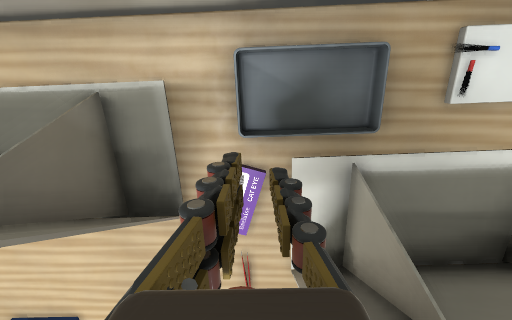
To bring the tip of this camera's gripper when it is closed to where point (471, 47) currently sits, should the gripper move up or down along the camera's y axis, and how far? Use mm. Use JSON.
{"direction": "up", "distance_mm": 148}

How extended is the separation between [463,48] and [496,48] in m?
0.035

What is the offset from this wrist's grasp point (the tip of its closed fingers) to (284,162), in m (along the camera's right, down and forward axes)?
(0.039, -0.018, 0.162)

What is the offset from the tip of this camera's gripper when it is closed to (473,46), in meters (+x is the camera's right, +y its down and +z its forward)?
(0.243, -0.148, 0.099)

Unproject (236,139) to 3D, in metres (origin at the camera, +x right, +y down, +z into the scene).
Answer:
(-0.026, -0.027, 0.319)

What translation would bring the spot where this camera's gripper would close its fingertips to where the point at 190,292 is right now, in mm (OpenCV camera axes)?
(-8, -4, -137)

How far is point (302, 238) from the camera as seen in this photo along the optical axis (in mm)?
100

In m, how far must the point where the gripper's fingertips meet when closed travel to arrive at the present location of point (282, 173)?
0.022

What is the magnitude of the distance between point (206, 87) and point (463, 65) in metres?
0.303

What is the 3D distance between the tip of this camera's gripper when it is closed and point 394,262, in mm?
167

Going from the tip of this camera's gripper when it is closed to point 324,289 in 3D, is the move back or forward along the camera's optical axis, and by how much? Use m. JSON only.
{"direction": "back", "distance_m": 0.137}

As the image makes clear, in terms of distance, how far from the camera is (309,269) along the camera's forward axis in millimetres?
91

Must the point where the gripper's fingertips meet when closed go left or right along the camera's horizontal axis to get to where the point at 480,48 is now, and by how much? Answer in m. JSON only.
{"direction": "right", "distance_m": 0.251}

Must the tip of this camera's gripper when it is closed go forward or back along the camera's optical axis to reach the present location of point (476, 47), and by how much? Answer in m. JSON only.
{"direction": "forward", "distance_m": 0.099}

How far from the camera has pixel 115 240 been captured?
0.373 metres

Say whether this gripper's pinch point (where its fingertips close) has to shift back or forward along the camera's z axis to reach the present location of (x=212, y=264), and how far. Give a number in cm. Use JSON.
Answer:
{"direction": "back", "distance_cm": 6.2}

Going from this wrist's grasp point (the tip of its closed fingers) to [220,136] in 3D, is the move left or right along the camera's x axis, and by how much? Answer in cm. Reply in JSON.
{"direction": "left", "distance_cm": 4.7}

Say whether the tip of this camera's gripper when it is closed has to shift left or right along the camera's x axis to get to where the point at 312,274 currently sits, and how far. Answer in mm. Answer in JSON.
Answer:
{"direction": "right", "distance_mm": 21}

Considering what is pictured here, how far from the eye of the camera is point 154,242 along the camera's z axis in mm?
374
